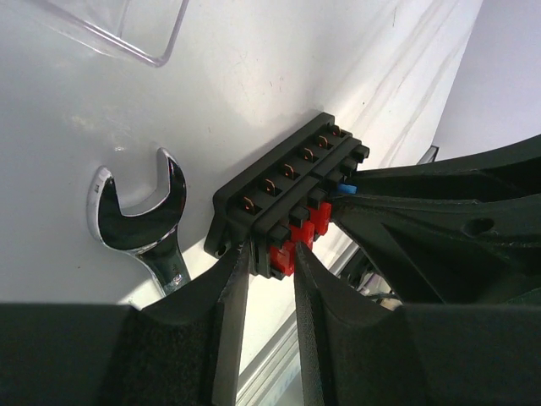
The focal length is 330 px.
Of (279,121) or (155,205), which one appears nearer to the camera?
(155,205)

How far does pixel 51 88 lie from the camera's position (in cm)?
7.8

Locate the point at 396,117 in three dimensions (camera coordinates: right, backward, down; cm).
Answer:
(12.7, -33.6, -8.8)

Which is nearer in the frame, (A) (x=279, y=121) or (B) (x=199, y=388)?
(B) (x=199, y=388)

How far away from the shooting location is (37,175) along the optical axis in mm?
83

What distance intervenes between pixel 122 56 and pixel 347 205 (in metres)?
0.114

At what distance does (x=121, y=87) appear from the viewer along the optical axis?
92 mm

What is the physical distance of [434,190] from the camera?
15.2 centimetres

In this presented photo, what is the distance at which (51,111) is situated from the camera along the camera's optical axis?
0.262ft

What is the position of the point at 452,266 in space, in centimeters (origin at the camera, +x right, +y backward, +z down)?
(7.6, -13.8, 2.6)

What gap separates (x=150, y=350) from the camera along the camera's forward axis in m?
0.039

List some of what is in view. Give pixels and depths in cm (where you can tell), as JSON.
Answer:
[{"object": "clear cover", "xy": [128, 29]}, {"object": "black fuse box", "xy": [283, 181], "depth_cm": 15.8}]

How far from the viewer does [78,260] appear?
102 mm

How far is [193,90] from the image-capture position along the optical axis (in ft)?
0.369

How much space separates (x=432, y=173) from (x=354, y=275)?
306 mm

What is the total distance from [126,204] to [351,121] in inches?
7.09

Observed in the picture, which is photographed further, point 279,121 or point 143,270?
point 279,121

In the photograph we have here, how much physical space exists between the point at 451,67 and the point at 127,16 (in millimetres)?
505
